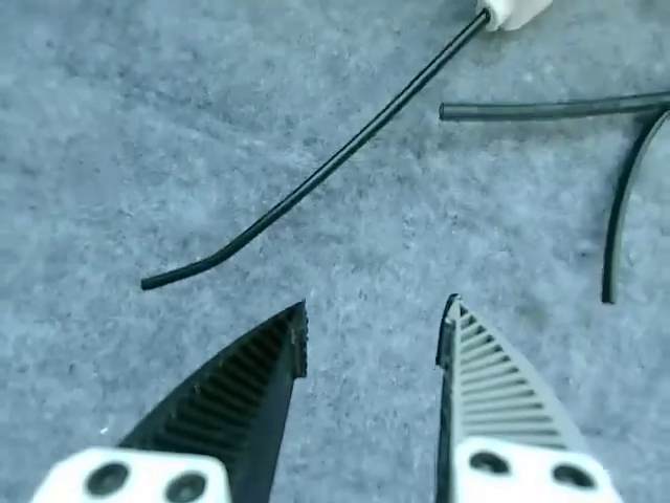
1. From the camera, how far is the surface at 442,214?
0.154 metres
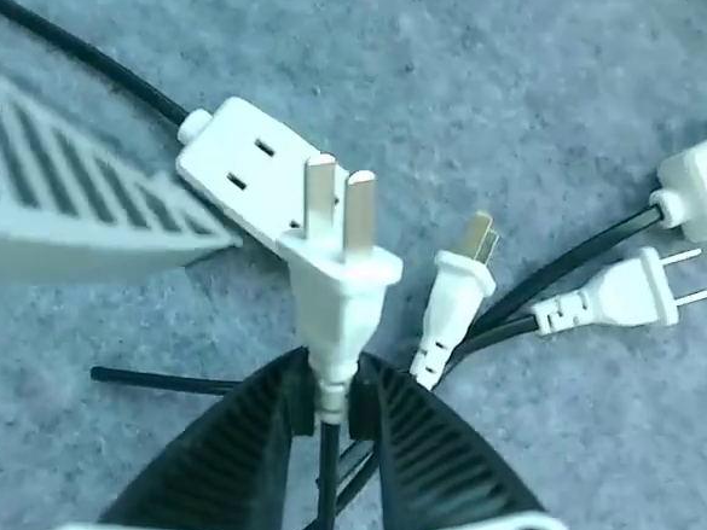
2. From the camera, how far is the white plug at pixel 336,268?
0.092 metres
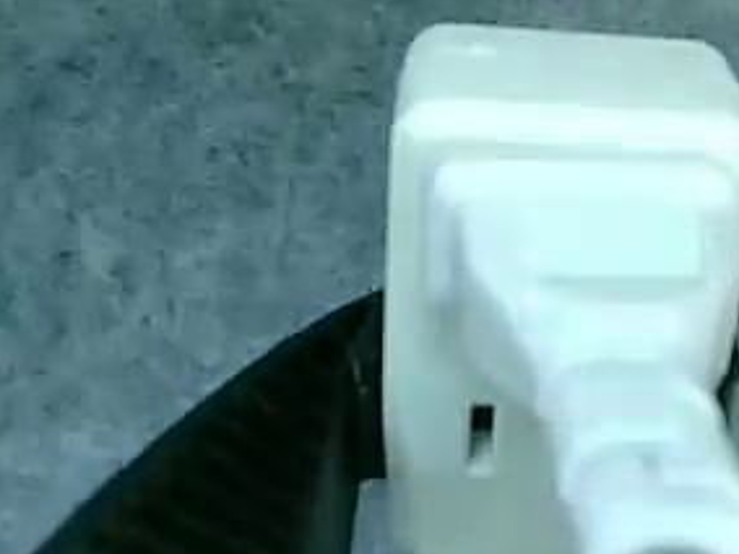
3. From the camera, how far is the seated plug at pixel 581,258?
0.101 metres
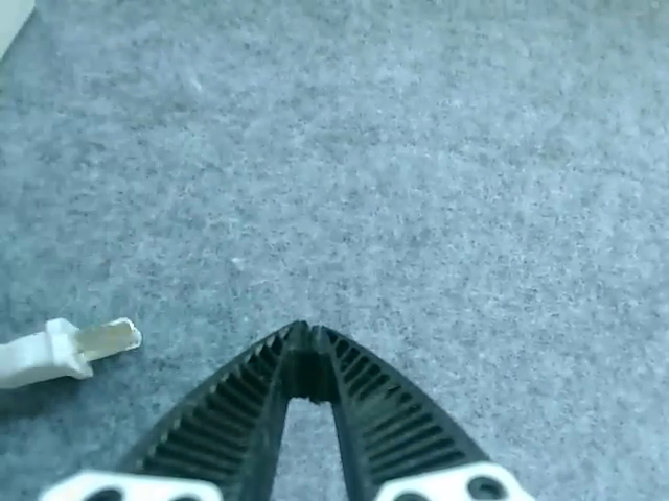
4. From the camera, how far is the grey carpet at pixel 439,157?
0.185 metres
